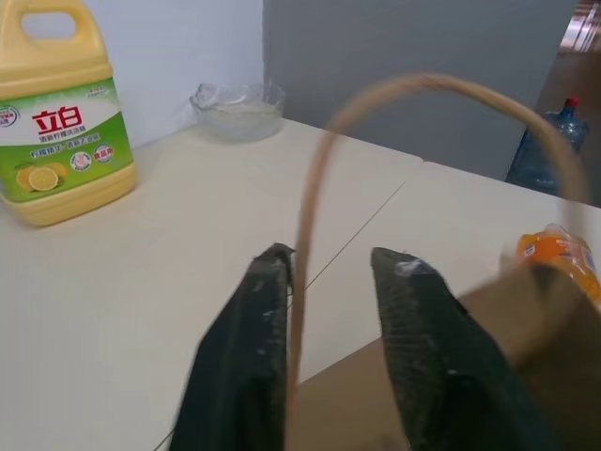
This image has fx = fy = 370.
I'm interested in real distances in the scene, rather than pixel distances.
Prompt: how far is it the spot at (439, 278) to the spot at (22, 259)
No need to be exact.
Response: 46 centimeters

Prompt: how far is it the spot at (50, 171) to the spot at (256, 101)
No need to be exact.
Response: 41 centimeters

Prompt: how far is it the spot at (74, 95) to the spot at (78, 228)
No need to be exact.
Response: 15 centimeters

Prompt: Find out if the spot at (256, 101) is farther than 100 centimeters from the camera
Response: no

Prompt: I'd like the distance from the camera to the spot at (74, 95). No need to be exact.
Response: 40 centimeters

